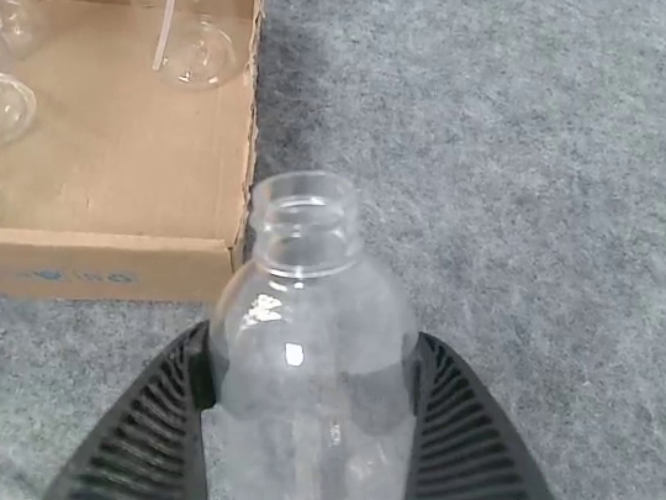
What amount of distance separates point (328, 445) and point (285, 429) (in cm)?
1.0

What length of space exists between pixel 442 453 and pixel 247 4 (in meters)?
0.24

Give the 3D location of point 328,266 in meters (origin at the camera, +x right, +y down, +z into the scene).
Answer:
(-0.001, 0.003, 0.116)

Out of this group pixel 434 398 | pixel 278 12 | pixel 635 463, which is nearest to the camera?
pixel 434 398

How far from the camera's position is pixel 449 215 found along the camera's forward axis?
9.80 inches

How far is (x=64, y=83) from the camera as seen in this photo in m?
0.26

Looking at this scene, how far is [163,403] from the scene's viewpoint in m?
0.10

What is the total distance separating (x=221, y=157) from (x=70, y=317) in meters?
0.09

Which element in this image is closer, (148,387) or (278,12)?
(148,387)

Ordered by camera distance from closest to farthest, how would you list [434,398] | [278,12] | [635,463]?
1. [434,398]
2. [635,463]
3. [278,12]

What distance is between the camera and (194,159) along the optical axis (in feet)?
0.82

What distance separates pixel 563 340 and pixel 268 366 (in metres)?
0.16

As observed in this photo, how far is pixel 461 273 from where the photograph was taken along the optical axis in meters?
0.24

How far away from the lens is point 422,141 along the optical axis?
0.27 meters

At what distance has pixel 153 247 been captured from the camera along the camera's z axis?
170 mm

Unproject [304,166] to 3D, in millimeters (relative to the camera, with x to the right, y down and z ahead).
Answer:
(-13, -38, 253)

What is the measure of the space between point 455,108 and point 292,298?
19.1 cm

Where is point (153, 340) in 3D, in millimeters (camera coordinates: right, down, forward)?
(-69, 35, 215)

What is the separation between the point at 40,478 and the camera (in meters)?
0.19

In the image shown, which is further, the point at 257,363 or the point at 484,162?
the point at 484,162

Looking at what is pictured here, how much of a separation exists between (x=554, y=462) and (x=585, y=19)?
238 mm

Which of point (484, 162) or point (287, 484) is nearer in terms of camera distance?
point (287, 484)

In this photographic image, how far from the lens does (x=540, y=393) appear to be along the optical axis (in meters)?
0.22
